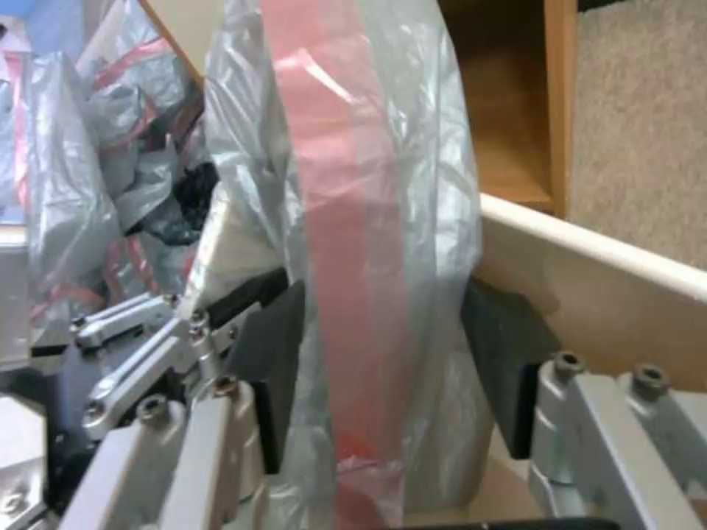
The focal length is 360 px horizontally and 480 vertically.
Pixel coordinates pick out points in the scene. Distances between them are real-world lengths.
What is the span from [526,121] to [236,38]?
0.433 m

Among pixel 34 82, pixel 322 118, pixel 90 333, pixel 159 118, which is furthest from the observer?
pixel 159 118

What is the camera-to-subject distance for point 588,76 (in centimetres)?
53.0

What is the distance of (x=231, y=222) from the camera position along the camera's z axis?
174 mm

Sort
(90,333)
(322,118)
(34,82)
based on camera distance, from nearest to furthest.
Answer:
(322,118) → (90,333) → (34,82)

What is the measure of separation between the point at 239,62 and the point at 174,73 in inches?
30.42

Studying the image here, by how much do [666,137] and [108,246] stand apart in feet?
2.885

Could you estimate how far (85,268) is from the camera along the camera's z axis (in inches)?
25.65

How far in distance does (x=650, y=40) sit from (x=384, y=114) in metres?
0.622

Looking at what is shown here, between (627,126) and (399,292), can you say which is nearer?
(399,292)

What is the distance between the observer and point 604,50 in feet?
1.764

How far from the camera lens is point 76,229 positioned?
618 mm

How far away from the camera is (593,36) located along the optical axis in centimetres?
55.3

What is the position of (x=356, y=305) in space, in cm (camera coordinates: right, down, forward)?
(0.1, 0.9, 10.8)

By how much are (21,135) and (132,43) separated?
0.917ft

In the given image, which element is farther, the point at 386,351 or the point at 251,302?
the point at 251,302

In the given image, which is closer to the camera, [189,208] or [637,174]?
[637,174]

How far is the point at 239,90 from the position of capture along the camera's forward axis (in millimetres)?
149

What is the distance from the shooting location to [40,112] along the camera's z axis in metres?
0.621

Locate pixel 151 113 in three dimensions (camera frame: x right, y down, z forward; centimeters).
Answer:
(-43.3, -24.7, 76.4)

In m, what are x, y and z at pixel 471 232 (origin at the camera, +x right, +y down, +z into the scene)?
(0.039, -0.008, 0.119)

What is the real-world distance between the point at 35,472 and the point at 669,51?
716 millimetres

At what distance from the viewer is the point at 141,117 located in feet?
2.482
